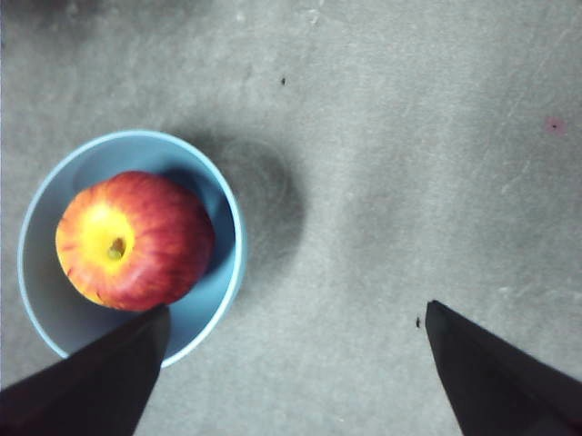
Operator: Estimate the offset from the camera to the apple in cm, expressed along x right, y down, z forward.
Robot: (-7.6, 1.0, 19.1)
